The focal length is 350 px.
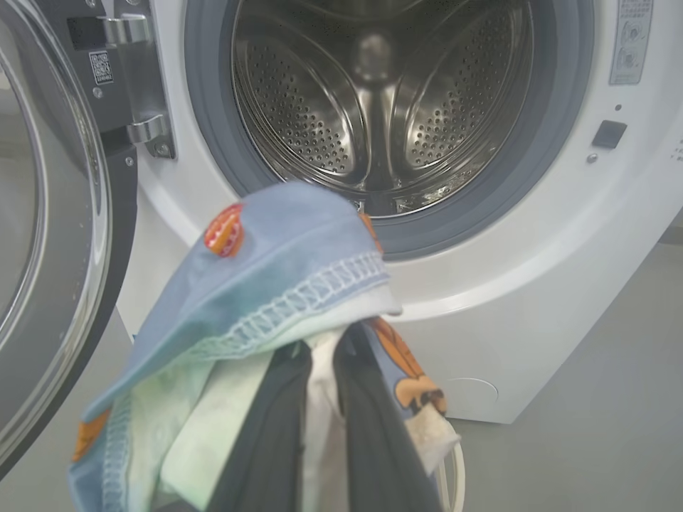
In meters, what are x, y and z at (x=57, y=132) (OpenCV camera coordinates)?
(-0.172, -0.075, 0.202)

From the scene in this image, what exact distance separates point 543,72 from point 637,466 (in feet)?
1.957

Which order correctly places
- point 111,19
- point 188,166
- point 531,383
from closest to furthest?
point 111,19
point 188,166
point 531,383

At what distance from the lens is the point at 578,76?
25.9cm

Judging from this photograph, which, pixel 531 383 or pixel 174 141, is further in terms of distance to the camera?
pixel 531 383

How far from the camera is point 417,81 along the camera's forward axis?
53.1 centimetres

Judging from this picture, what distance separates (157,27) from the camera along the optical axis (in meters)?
0.250

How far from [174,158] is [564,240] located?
37.1 cm

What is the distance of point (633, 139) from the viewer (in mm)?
283

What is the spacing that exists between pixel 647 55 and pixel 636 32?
0.020 metres

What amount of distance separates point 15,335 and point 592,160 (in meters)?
0.438

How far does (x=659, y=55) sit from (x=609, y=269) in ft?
0.620

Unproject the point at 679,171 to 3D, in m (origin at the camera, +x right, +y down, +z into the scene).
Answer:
(0.276, -0.069, 0.282)

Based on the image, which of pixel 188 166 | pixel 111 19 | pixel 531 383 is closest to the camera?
pixel 111 19

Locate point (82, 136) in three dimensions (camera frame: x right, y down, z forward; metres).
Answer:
(-0.165, -0.076, 0.214)

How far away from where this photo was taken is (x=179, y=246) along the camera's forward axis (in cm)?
35.7

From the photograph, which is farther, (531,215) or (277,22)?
(277,22)

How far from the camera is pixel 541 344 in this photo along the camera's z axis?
0.417m

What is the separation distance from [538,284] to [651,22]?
232 millimetres

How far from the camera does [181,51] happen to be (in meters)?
0.261

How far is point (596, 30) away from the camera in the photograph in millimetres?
242

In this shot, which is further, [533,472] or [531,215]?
[533,472]

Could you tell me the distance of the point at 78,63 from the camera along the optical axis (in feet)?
0.675
